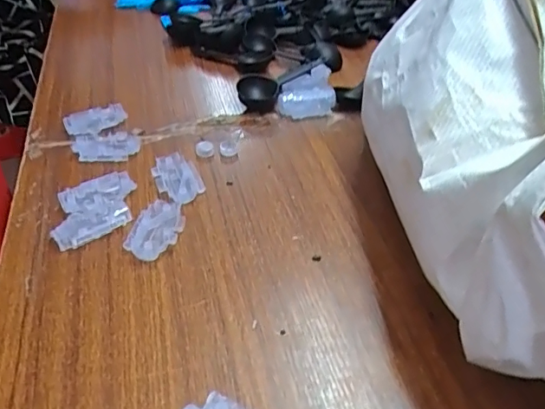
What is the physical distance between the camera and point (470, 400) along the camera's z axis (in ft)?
1.15

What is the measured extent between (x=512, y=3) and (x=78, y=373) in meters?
0.41

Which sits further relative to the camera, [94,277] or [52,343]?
[94,277]

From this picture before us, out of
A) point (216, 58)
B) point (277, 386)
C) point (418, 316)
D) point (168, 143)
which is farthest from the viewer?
point (216, 58)

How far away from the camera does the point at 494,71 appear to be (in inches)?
13.66

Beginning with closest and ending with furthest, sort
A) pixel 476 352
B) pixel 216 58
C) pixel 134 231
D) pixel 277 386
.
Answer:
1. pixel 476 352
2. pixel 277 386
3. pixel 134 231
4. pixel 216 58

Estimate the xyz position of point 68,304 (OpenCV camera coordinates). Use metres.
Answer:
(-0.162, 0.079, 0.400)

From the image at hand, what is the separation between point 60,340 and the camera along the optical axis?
0.38 meters

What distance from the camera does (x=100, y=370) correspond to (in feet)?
1.18

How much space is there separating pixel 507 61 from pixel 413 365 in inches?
8.86

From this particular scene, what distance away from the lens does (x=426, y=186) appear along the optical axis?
1.108 feet

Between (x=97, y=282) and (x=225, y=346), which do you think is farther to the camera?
(x=97, y=282)

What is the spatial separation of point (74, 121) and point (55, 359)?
0.965ft

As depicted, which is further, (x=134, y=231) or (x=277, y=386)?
(x=134, y=231)

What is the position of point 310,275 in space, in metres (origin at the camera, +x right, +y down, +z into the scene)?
(0.033, 0.061, 0.436)

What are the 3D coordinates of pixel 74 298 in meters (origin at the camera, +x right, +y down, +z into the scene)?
(-0.159, 0.076, 0.406)

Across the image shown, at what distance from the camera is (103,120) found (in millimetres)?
594

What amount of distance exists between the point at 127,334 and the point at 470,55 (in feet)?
1.07

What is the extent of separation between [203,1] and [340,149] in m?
0.49

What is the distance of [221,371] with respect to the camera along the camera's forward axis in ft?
1.20

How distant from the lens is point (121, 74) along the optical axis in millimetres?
799

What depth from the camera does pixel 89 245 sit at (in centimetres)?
44.7
